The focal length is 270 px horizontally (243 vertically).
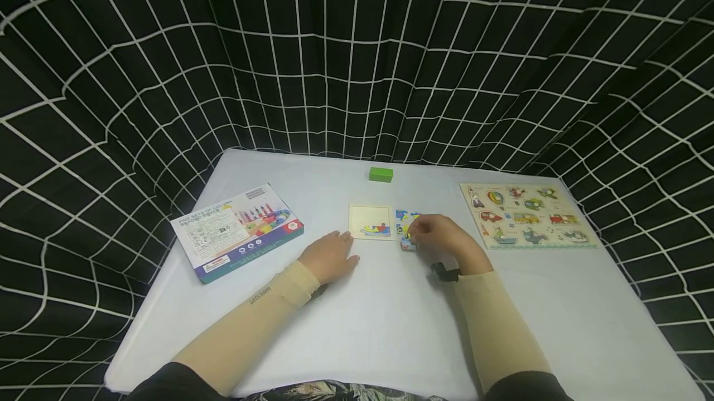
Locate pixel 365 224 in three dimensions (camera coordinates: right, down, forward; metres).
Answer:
(0.035, 0.062, 0.628)

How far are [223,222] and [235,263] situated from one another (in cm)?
10.3

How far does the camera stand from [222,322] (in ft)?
1.22

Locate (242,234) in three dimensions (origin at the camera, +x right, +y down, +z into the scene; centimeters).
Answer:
(-22.5, 7.8, 54.8)

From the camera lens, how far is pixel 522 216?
0.69m

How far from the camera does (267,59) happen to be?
0.54 m

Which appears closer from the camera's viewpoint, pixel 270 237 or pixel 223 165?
pixel 270 237

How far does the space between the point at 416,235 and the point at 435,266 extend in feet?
0.28

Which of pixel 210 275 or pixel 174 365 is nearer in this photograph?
pixel 174 365

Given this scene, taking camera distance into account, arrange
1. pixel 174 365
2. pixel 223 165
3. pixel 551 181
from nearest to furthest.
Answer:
pixel 174 365 < pixel 223 165 < pixel 551 181

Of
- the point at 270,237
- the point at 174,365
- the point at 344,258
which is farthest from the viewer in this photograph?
the point at 270,237

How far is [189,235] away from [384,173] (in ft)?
1.56

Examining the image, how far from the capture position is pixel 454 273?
1.586ft

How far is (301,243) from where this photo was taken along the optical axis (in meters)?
0.58

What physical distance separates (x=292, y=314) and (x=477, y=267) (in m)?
0.31

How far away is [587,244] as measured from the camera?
25.31 inches

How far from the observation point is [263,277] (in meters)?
0.54

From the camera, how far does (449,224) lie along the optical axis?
1.651 feet

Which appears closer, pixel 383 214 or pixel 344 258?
pixel 344 258

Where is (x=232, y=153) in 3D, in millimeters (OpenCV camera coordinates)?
(-326, -143, 732)

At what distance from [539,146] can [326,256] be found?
64.7 cm

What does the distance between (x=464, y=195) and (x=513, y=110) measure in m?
0.26

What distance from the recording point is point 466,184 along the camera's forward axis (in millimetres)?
743
